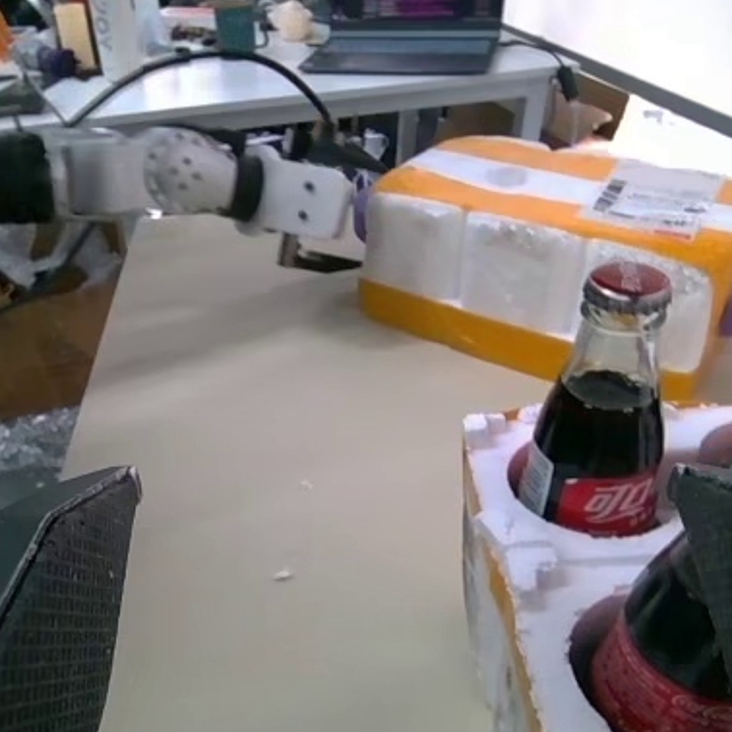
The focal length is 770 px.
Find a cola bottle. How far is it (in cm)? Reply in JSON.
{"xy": [593, 461], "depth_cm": 27.0}
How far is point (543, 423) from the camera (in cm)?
28.0
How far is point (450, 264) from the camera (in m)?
0.52
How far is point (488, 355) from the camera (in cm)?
54.2
